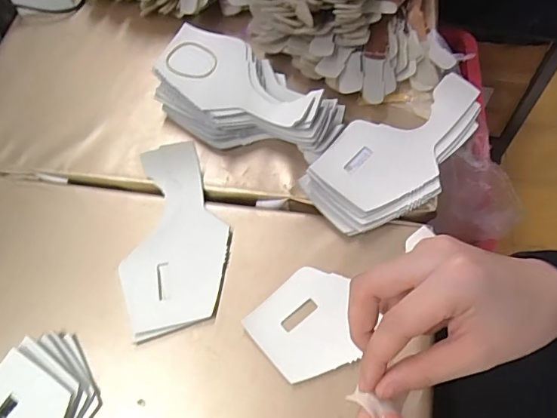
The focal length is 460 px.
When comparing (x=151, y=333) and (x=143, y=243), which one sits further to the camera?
(x=143, y=243)

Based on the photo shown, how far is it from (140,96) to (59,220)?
162 mm

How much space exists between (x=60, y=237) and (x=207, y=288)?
0.164 m

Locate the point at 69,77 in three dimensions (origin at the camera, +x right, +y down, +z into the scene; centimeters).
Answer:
(-24.2, -15.3, 52.9)

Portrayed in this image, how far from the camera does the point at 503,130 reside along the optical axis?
44.60 inches

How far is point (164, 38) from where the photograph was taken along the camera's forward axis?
55.5 cm

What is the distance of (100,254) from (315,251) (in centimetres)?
20.4

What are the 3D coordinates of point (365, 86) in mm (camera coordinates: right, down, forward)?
(89, -126, 467)

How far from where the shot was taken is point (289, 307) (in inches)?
15.67

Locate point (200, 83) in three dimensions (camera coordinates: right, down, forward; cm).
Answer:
(-8.0, -12.9, 46.8)

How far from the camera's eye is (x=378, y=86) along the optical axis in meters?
0.473

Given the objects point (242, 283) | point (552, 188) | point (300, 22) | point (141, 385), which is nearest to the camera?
point (141, 385)

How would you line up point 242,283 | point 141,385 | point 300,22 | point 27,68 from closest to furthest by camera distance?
1. point 141,385
2. point 242,283
3. point 300,22
4. point 27,68

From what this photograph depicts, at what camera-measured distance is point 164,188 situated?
1.501ft

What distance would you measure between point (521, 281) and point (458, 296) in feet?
0.129

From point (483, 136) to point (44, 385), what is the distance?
1.934 ft

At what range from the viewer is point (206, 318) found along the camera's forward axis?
1.298 feet

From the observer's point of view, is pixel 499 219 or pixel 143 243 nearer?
pixel 143 243

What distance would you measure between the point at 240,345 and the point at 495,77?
2.923 feet

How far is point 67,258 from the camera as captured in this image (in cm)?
43.8

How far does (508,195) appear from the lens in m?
0.529

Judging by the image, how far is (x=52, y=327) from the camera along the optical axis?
0.406 meters
